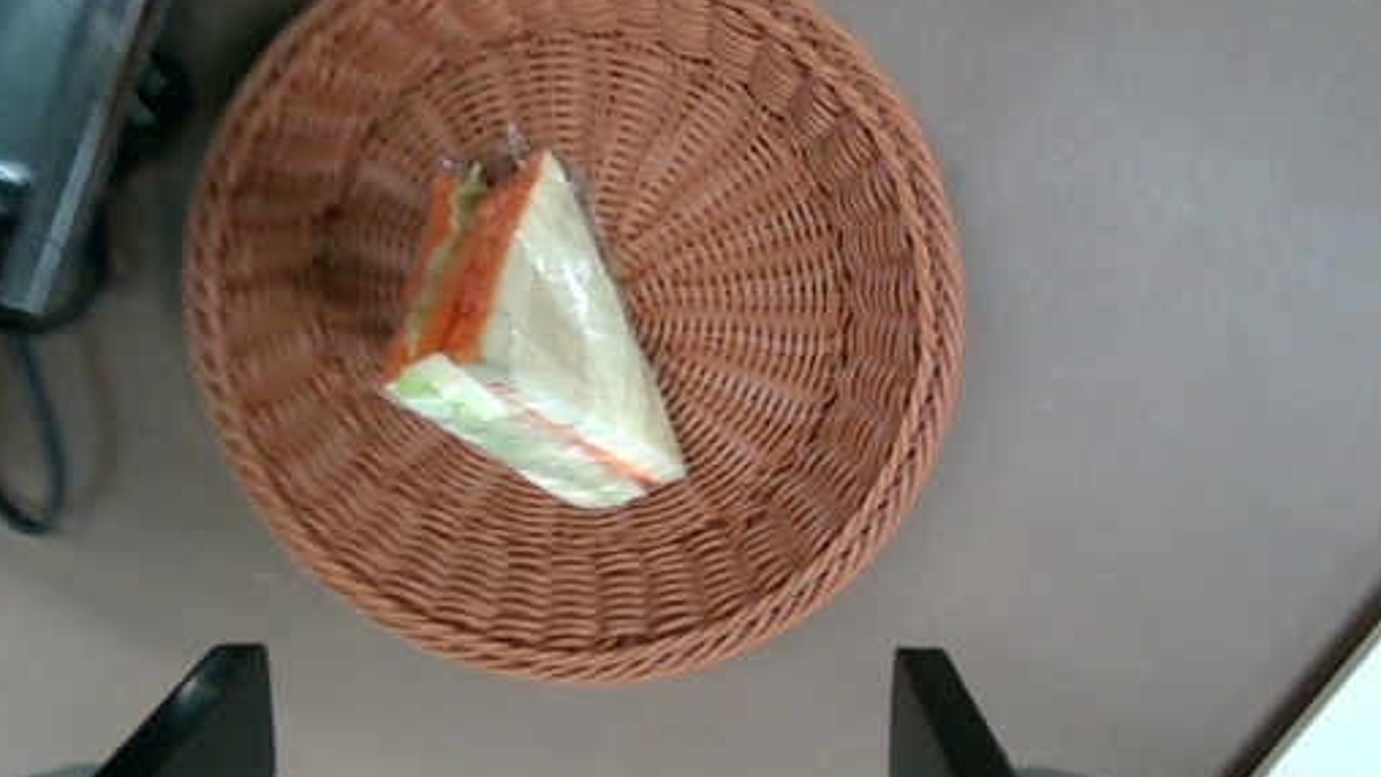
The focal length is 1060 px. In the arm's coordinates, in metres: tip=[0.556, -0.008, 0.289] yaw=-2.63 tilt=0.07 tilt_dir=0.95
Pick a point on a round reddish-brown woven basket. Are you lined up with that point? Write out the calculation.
Round reddish-brown woven basket: pixel (765, 191)
Going straight down, the gripper lands at: (679, 325)
Offset right in the picture ≈ 0.034 m
Offset up in the picture ≈ 0.053 m
Picture right, in the arm's axes = (cos(yaw), sin(yaw)) = (cos(-2.63), sin(-2.63)) = (-0.872, -0.490)
Picture up, in the arm's axes = (-sin(yaw), cos(yaw)) = (0.490, -0.872)
Move = offset right × picture right + offset up × picture up = 0.034 × (-0.872, -0.490) + 0.053 × (0.490, -0.872) = (-0.004, -0.063) m
Target = tip + move = (0.556, -0.008) + (-0.004, -0.063) = (0.552, -0.071) m
Distance to move = √((-0.004)² + (-0.063)²) = 0.063 m
Lined up (within 0.02 m)? 0.063 ≥ 0.02, so no
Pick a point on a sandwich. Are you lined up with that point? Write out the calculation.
Sandwich: pixel (512, 351)
Going straight down, the gripper lands at: (679, 325)
Offset right in the picture ≈ -0.046 m
Offset up in the picture ≈ 0.012 m, after correcting for the viewing angle (in raw pixels, the point is below the landing spot)
Picture right, in the arm's axes = (cos(yaw), sin(yaw)) = (cos(-2.63), sin(-2.63)) = (-0.872, -0.490)
Picture up, in the arm's axes = (-sin(yaw), cos(yaw)) = (0.490, -0.872)
Move = offset right × picture right + offset up × picture up = -0.046 × (-0.872, -0.490) + 0.012 × (0.490, -0.872) = (0.046, 0.012) m
Target = tip + move = (0.556, -0.008) + (0.046, 0.012) = (0.602, 0.004) m
Distance to move = √(0.046² + 0.012²) = 0.048 m
Lined up (within 0.02 m)? 0.048 ≥ 0.02, so no
